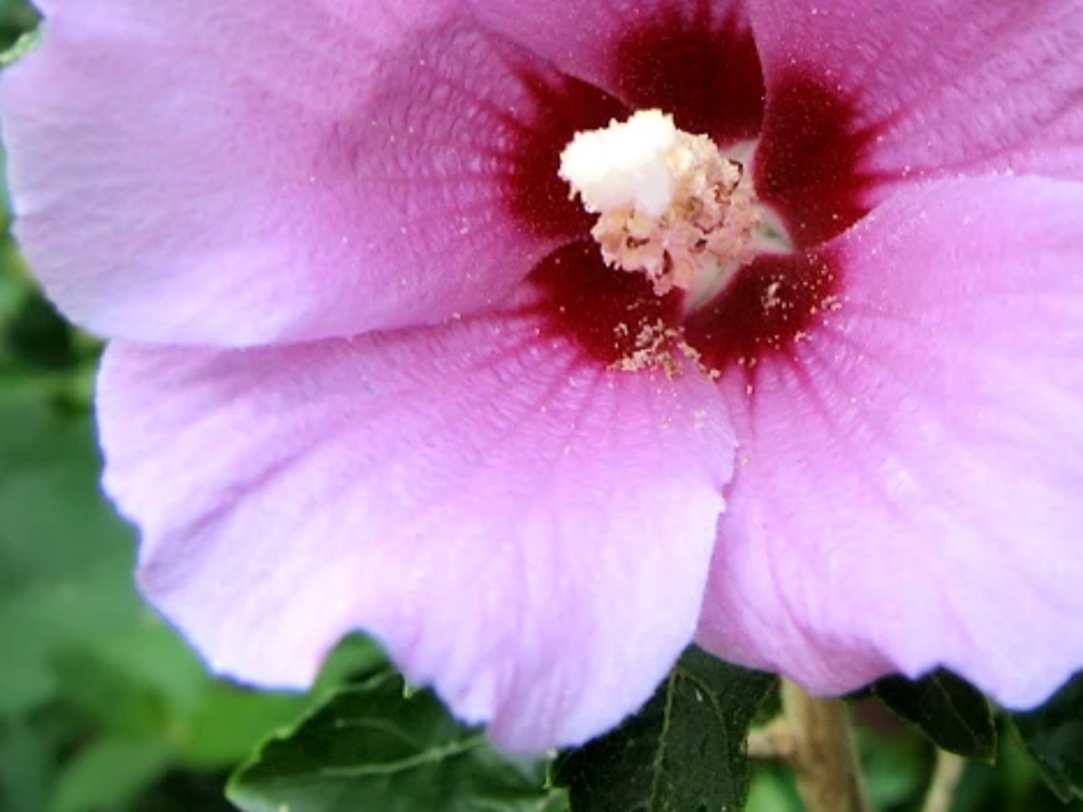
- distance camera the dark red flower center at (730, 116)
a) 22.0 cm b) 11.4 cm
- a)
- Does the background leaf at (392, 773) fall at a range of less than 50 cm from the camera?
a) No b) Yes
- b)
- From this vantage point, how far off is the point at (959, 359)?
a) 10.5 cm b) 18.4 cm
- b)
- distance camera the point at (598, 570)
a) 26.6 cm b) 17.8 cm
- b)
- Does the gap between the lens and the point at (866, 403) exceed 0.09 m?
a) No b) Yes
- b)
